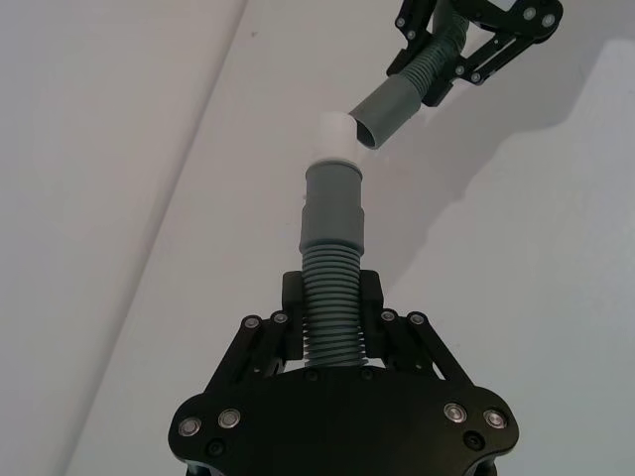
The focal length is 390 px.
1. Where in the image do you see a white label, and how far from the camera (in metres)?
I can't see the white label here.
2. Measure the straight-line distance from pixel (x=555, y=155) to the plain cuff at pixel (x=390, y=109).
0.17 m.
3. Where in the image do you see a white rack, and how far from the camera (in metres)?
I can't spot any white rack.
